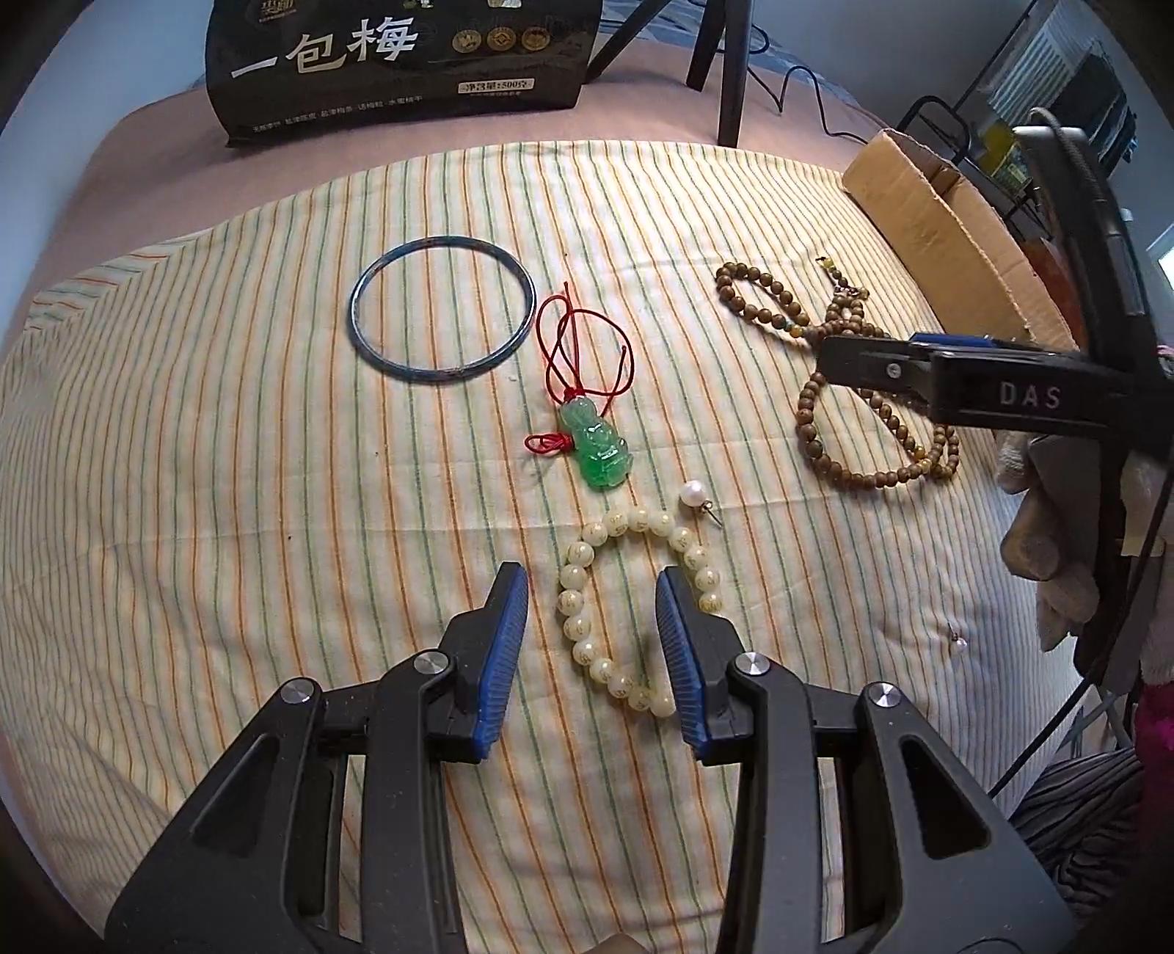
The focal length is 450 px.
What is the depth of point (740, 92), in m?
0.22
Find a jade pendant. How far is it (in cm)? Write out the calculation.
Pixel: (605, 459)
Endpoints: (578, 396), (616, 485)
Size in pixels = √((616 − 578)² + (485 − 396)²) = 97 px
Physical size ≈ 3.1 cm
Depth = focal length × physical size / size in pixels = 450 × 3.1 / 97 = 14.4 cm
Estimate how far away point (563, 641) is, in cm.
12.4
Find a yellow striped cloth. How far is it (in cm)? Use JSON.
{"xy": [230, 511], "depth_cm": 11.2}
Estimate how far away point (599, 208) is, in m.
0.19
